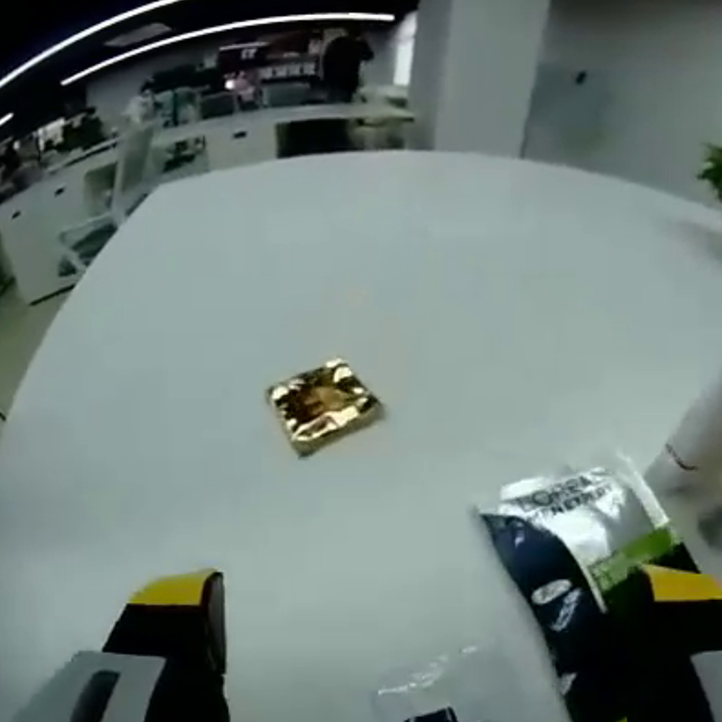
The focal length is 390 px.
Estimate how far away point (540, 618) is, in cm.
16.5
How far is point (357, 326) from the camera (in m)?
0.31
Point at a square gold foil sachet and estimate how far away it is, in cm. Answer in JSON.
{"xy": [324, 403], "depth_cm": 25.1}
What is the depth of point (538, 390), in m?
0.28
